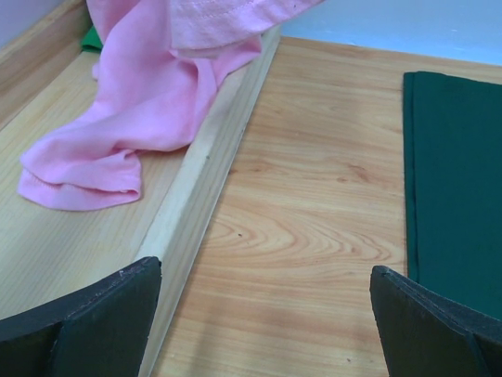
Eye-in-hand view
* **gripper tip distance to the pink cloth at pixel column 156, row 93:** 0.25 metres
